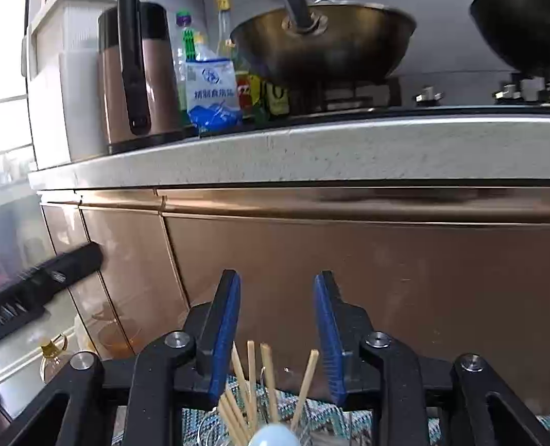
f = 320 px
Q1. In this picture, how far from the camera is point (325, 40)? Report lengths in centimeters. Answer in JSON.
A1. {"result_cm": 38.7}

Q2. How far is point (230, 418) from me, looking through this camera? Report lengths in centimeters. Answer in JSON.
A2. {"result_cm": 23.2}

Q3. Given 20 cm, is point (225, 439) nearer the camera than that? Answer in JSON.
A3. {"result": false}

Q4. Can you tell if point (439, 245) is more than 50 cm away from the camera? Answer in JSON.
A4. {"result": false}

